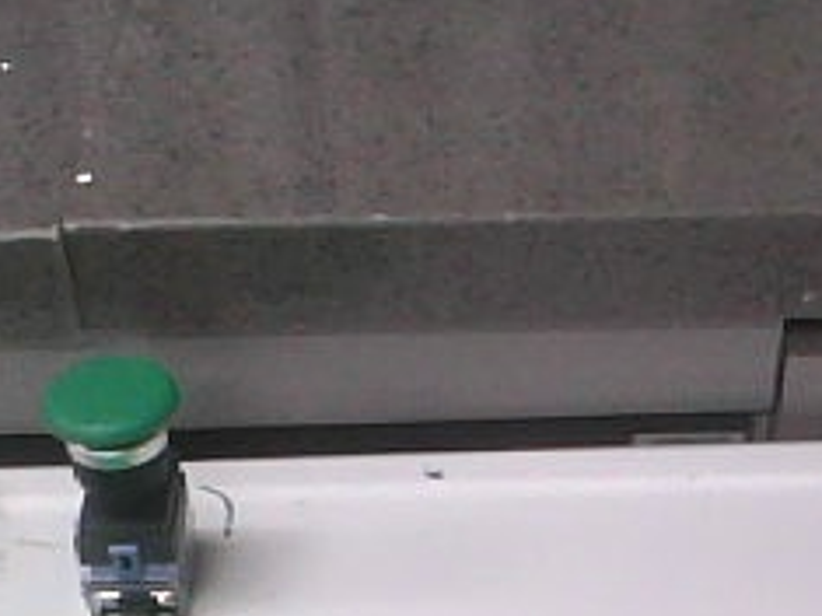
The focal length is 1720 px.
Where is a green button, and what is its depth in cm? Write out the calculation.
Position in the image: (117, 400)
Opposite edges: (47, 404), (176, 404)
Span in pixels = 176 - 47 = 129 px
Physical span ≈ 3.6 cm
Depth = focal length × physical span / span in pixels = 1720 × 3.6 / 129 = 48.0 cm
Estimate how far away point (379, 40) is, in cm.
61.3
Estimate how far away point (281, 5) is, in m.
0.634
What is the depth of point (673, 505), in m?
0.557
